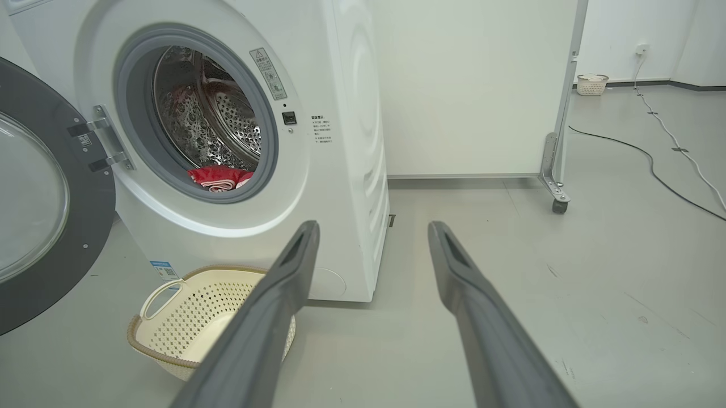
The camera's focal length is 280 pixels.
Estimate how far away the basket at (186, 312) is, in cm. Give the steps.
True size ≈ 23.7 cm
Edge pixels: (153, 358), (221, 266)
Size in pixels = √((221 − 153)² + (358 − 266)²) = 114 px
Depth = focal length × true size ÷ size in pixels = 280 × 23.7 ÷ 114 = 58.2 cm
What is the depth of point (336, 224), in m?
0.571
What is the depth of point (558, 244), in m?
0.849
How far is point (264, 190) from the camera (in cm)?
57.4
